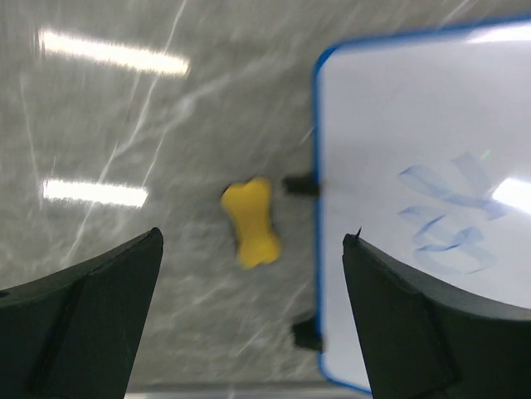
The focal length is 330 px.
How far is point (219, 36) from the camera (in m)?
0.242
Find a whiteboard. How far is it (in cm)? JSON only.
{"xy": [423, 135], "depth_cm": 22.2}
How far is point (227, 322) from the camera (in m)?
0.310
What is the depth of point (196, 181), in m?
0.268
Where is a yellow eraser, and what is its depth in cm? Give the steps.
Pixel: (246, 201)
Endpoints: (243, 184), (263, 262)
Apparent size = sqrt((263 - 243)^2 + (262 - 184)^2) = 81 px
Actual size ≈ 7.0 cm
Depth = focal length * actual size / apparent size = 330 * 7.0 / 81 = 28.5 cm
